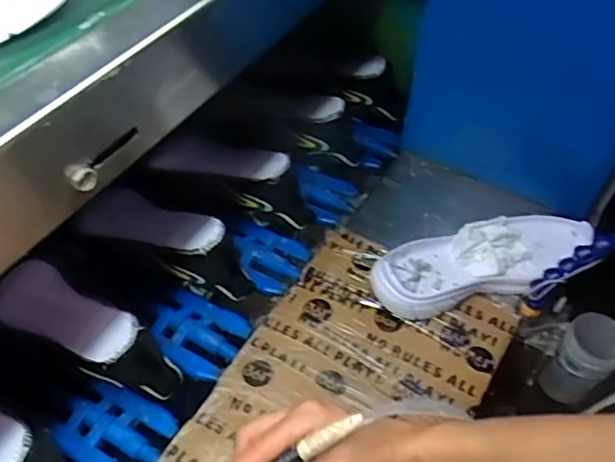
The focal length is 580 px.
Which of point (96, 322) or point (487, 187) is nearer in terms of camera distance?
point (96, 322)

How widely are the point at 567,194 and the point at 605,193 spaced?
7.70 inches

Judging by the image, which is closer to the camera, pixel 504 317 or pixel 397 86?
pixel 504 317

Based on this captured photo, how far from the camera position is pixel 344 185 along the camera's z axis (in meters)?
0.876

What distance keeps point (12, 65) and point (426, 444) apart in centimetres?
37.6

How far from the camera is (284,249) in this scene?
2.597 feet

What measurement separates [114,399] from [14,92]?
0.418 m

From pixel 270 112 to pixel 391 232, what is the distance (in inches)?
9.30

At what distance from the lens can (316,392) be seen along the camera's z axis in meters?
0.620

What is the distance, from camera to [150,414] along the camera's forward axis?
641 millimetres

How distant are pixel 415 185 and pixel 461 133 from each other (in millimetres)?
176

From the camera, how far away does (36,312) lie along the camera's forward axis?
0.634 meters

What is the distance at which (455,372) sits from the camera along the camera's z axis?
63.8cm

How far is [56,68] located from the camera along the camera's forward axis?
346 millimetres

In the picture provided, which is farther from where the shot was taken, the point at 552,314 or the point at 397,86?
the point at 397,86

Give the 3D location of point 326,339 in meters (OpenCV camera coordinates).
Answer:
(0.022, 0.123, 0.658)

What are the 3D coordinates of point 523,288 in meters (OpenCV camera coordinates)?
(0.260, 0.069, 0.696)

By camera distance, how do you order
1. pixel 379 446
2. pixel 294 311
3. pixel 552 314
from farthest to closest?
pixel 552 314 → pixel 294 311 → pixel 379 446

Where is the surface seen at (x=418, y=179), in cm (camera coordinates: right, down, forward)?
(16.1, -7.5, 83.7)

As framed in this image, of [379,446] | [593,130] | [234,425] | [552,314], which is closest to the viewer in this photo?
[379,446]

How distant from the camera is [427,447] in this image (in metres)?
0.425

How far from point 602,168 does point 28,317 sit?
884 mm

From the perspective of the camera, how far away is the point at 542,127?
0.894 metres
